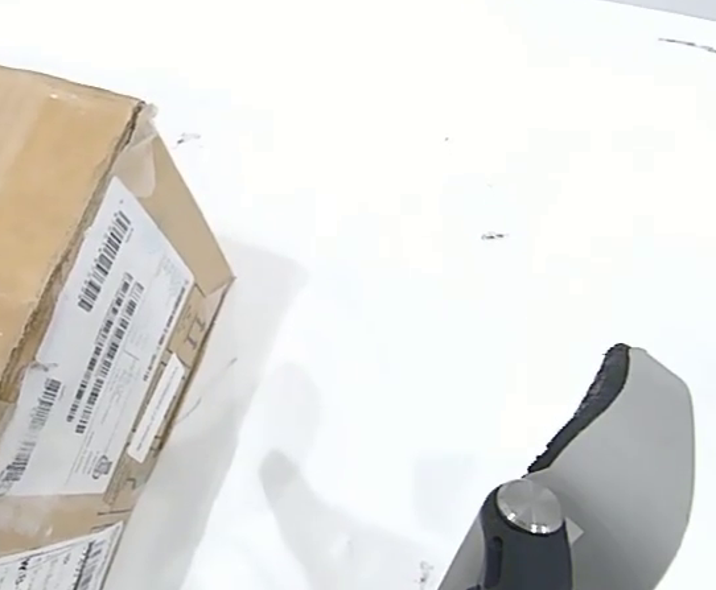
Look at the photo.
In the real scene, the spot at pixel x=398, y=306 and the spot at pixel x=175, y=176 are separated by 147 mm, point to point.
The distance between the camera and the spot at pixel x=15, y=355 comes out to 161 mm.
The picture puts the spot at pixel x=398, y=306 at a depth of 330 mm.
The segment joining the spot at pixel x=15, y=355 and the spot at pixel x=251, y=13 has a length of 286 mm.
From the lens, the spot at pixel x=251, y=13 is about 378 mm away.
